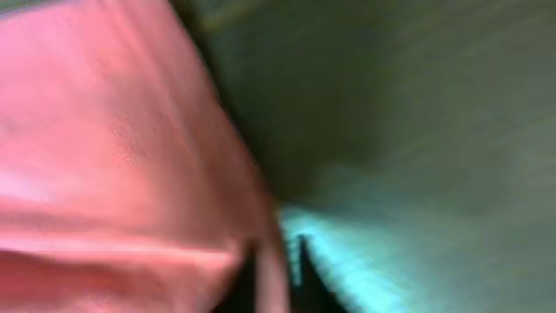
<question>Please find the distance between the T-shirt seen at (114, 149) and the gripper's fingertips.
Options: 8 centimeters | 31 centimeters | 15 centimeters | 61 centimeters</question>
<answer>8 centimeters</answer>
